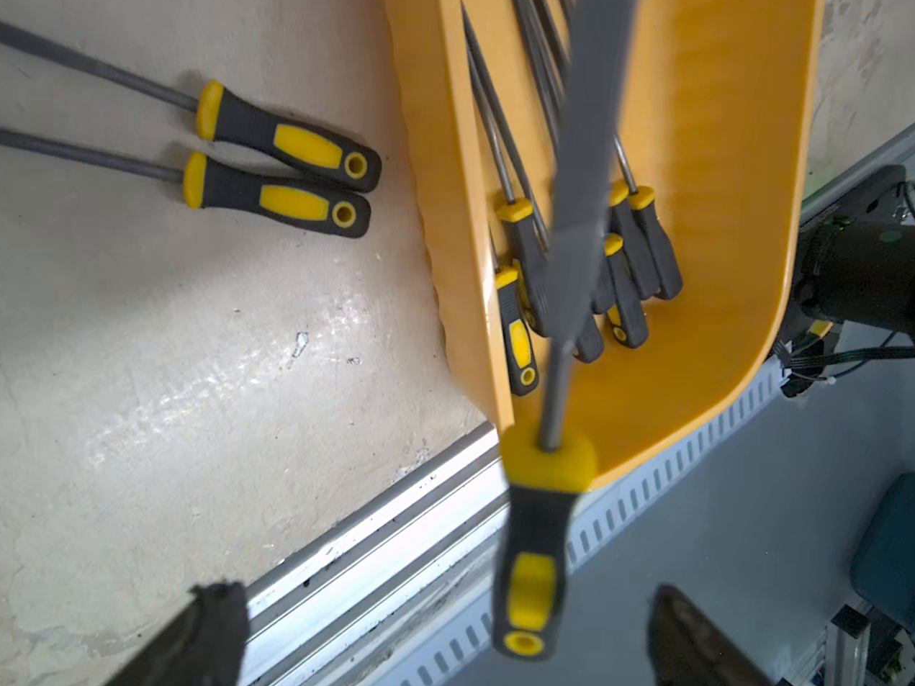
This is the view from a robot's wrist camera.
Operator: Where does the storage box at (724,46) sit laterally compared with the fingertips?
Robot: 0.121 metres right
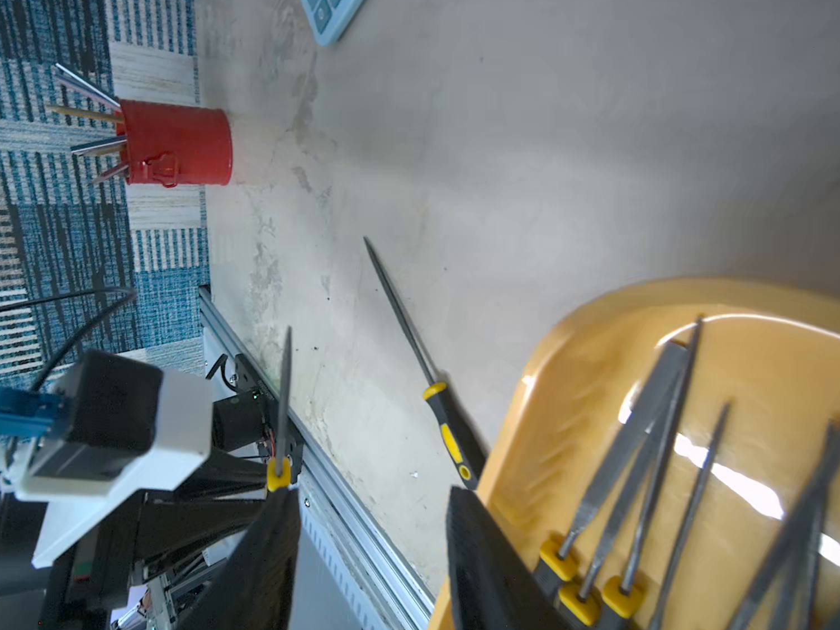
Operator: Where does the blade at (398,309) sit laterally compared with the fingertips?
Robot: 0.017 metres right
